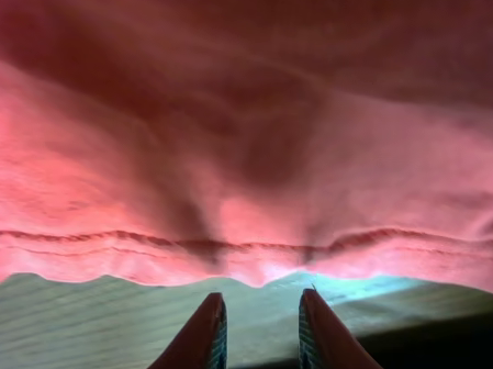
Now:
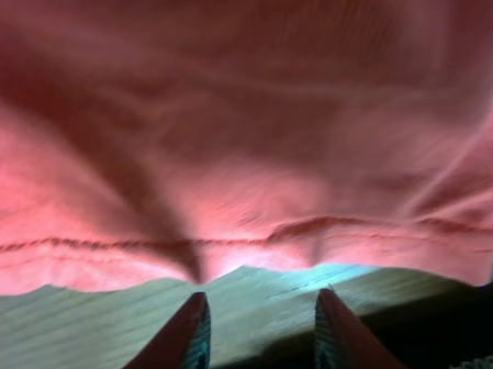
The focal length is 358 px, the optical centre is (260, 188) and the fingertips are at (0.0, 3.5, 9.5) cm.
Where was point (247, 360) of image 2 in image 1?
[283, 362]
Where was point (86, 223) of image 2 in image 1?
[154, 220]
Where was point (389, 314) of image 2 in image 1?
[432, 328]
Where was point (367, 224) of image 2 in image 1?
[430, 239]
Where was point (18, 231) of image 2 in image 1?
[89, 222]
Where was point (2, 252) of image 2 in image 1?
[71, 241]
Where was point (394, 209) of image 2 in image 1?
[463, 226]
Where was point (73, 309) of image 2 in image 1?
[122, 299]
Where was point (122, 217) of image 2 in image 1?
[190, 217]
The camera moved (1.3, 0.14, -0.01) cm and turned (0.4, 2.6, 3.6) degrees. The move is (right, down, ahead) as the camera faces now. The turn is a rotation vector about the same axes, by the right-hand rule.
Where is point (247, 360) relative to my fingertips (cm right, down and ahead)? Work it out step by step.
Match in image 1: (283, 362)
Lens distortion: small
Corrected for the turn = (283, 362) rotated by (-0.4, -2.6, -3.6) degrees = (278, 363)
Shift in x = 278 - 247 = 31 px
Pixels from centre = 278 - 260 = 18 px
Depth = (focal length * move right - pixels from centre * move ahead) / shift = (358 * 1.3 - 18 * (-0.01)) / 31 = (465.4 - (-0.18)) / 31 = 465.58 / 31 = 15.0 cm
Right of the camera = (x - centre x) * depth / focal length = (247 - 260) * 15.0 / 358 = -0.5 cm
Down from the camera = (y - centre y) * depth / focal length = (360 - 188) * 15.0 / 358 = 7.2 cm
Offset = (right, down, depth) - fingertips = (-0.5, 7.2, 15.0) - (0.0, 3.5, 9.5) = (-0.5, 3.7, 5.5) cm
Would the fingertips close on that exact spot? no
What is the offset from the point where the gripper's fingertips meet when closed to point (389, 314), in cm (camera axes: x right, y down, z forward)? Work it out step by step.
Match in image 1: (432, 328)
Lens distortion: small
Corrected for the turn = (432, 328) rotated by (-0.4, -2.6, -3.6) degrees = (421, 318)
Shift in x = 421 - 389 = 32 px
Pixels from centre = 421 - 260 = 161 px
Depth = (focal length * move right - pixels from centre * move ahead) / shift = (358 * 1.3 - 161 * (-0.01)) / 32 = (465.4 - (-1.61)) / 32 = 467.01 / 32 = 14.6 cm
Right of the camera = (x - centre x) * depth / focal length = (389 - 260) * 14.6 / 358 = 5.3 cm
Down from the camera = (y - centre y) * depth / focal length = (314 - 188) * 14.6 / 358 = 5.1 cm
Offset = (right, down, depth) - fingertips = (5.3, 5.1, 14.6) - (0.0, 3.5, 9.5) = (5.3, 1.6, 5.1) cm
Would the fingertips close on that exact spot? no
